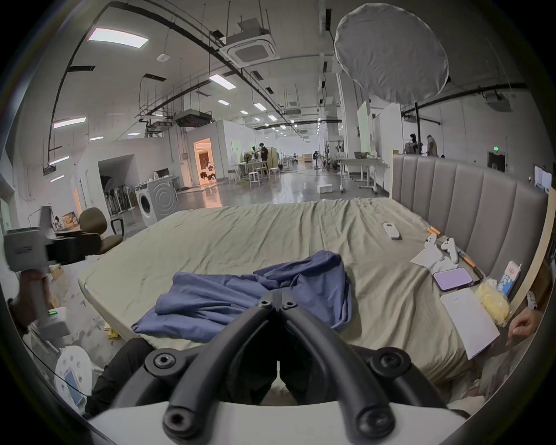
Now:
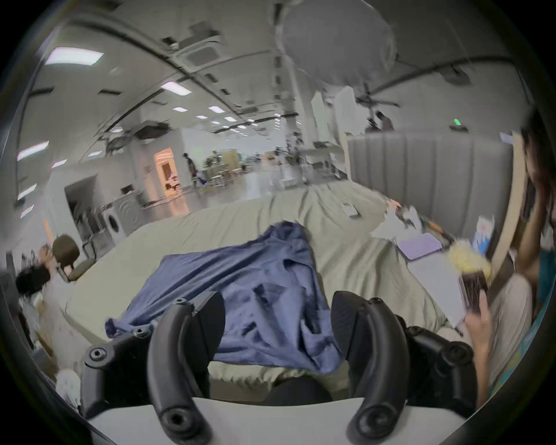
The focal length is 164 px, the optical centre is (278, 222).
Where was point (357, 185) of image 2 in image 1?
[398, 205]
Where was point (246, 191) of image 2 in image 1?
[280, 191]
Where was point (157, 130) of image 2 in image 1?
[199, 120]
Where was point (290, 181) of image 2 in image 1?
[326, 187]
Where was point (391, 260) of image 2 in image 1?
[426, 289]
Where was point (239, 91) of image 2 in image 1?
[283, 91]
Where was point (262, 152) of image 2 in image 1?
[300, 154]
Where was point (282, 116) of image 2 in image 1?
[324, 120]
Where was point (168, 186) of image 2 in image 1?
[203, 175]
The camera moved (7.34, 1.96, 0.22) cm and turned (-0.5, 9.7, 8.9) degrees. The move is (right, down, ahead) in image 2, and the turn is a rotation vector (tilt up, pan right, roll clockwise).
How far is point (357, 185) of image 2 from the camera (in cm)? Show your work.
In image 1: (398, 205)
Lens distortion: too large to triangulate
Depth by eye ≈ 103.0 cm
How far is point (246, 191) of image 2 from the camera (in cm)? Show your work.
In image 1: (280, 191)
Lens distortion: small
With the camera's turn undone = (280, 191) rotated by (0.5, -9.7, -8.9) degrees = (247, 191)
Disparity in x = 247 - 246 = 1 px, too small to triangulate
Depth by eye ≈ 395.6 cm
